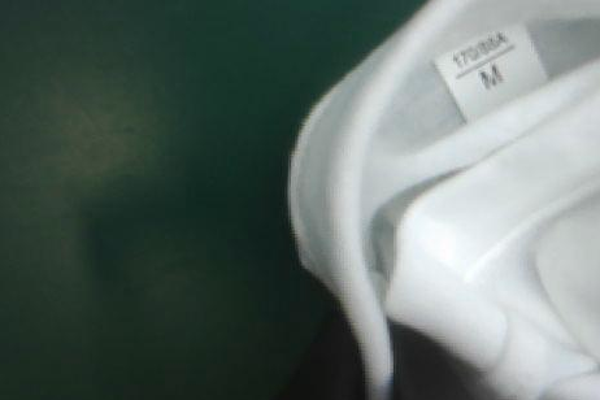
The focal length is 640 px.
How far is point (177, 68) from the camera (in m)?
0.101
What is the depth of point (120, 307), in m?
0.115
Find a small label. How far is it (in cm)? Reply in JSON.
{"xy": [498, 65], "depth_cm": 10.2}
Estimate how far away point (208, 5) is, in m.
0.097
